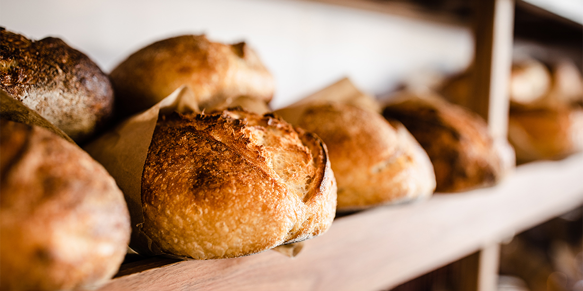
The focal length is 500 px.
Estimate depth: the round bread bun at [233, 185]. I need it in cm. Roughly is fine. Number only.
38

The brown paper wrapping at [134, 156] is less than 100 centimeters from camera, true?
yes

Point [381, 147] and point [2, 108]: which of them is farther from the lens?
point [381, 147]

